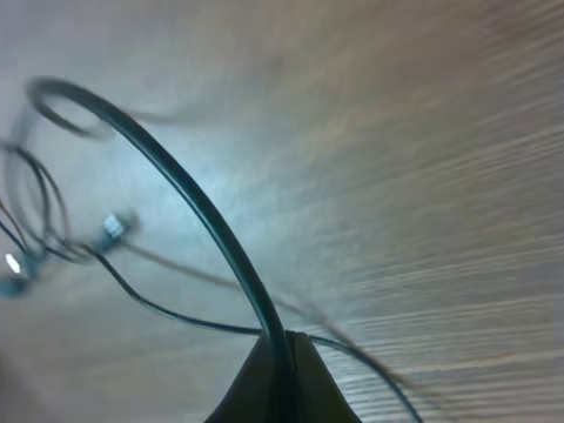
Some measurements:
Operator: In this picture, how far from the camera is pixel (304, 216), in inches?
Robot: It's about 7.9 in away.
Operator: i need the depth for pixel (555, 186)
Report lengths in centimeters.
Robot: Roughly 15.3 cm.
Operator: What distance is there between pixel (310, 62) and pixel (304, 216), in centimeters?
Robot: Straight line: 7.6 cm.
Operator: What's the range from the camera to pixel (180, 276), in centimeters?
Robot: Depth: 24.2 cm.
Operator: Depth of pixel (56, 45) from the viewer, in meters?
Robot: Its depth is about 0.247 m.
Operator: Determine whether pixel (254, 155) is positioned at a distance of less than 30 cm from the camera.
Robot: Yes.
